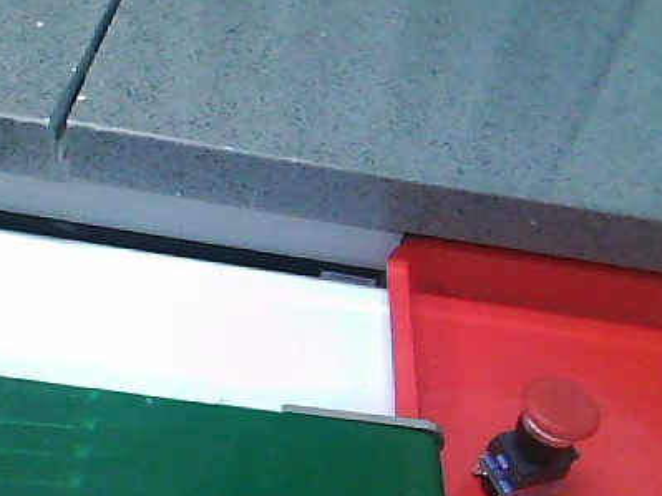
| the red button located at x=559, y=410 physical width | 3.5 centimetres |
